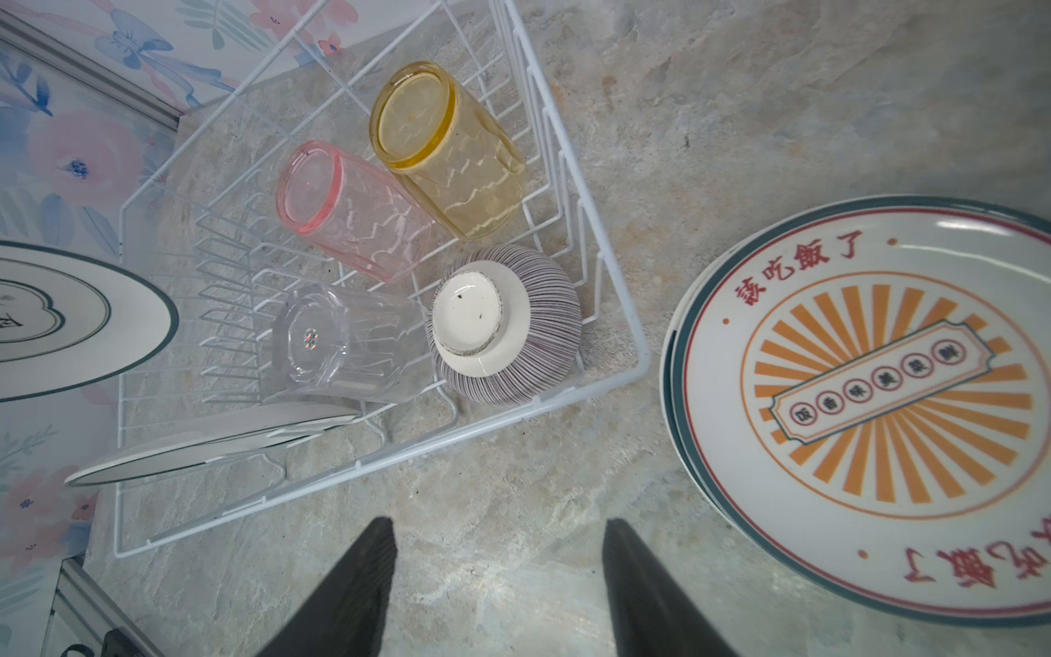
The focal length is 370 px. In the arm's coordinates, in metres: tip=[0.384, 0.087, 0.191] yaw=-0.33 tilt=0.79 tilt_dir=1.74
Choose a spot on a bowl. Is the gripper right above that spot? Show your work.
Bowl: at (507, 330)
Going straight down, the gripper lands at: (606, 456)
Gap right in the image ≈ -0.041 m
Gap up in the image ≈ 0.073 m
Image right, in the arm's axes = (cos(yaw), sin(yaw)) = (cos(-0.33), sin(-0.33)) = (0.946, -0.324)
Image up, in the arm's axes = (-sin(yaw), cos(yaw)) = (0.324, 0.946)
Move = gap right · image right + gap up · image up = -0.041 · (0.946, -0.324) + 0.073 · (0.324, 0.946) = (-0.015, 0.082) m
Goal = tip + move = (0.384, 0.087) + (-0.015, 0.082) = (0.369, 0.169) m
Length of the move = √((-0.015)² + 0.082²) = 0.083 m
Lined up (within 0.02 m)? 0.083 ≥ 0.02, so no
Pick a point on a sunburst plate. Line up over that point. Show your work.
Sunburst plate: at (871, 398)
Going straight down, the gripper lands at: (606, 456)
Gap right in the image ≈ 0.131 m
Gap up in the image ≈ 0.034 m
Image right, in the arm's axes = (cos(yaw), sin(yaw)) = (cos(-0.33), sin(-0.33)) = (0.946, -0.324)
Image up, in the arm's axes = (-sin(yaw), cos(yaw)) = (0.324, 0.946)
Move = gap right · image right + gap up · image up = 0.131 · (0.946, -0.324) + 0.034 · (0.324, 0.946) = (0.135, -0.010) m
Goal = tip + move = (0.384, 0.087) + (0.135, -0.010) = (0.519, 0.077) m
Length of the move = √(0.135² + (-0.010)²) = 0.135 m
Already lined up (within 0.02 m)? 0.135 ≥ 0.02, so no
